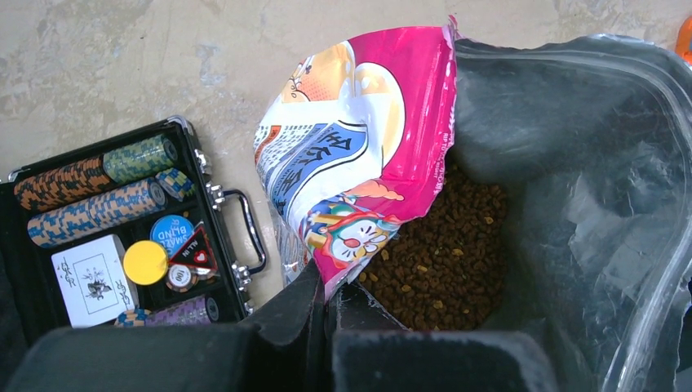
- Estimate depth: the surface at (327, 150).
- 13.2cm
- What's the depth to the surface at (49, 158)?
- 39.1cm
- Which would the camera see as farther away: the surface at (346, 89) or the surface at (113, 104)?
- the surface at (113, 104)
- What's the 3D distance the surface at (425, 133) to the surface at (156, 75)?
- 43.5cm
